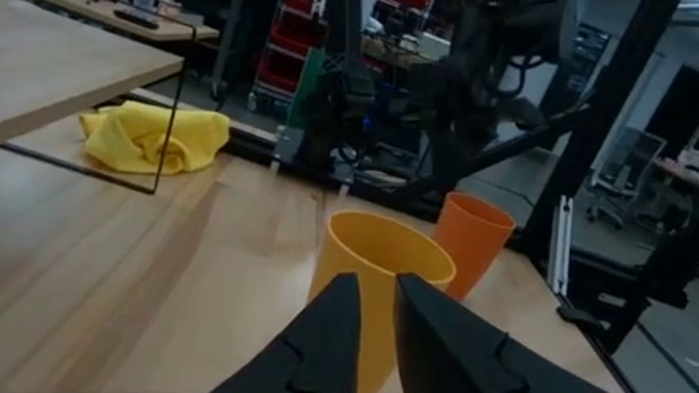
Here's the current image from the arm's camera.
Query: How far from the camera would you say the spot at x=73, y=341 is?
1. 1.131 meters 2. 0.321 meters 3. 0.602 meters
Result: 2. 0.321 meters
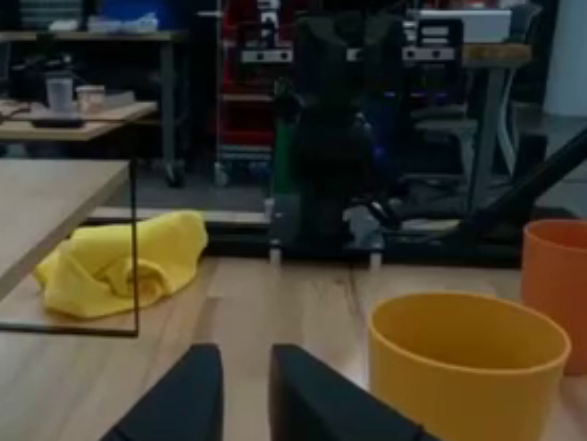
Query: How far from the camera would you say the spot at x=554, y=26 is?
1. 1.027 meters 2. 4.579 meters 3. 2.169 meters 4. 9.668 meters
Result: 2. 4.579 meters
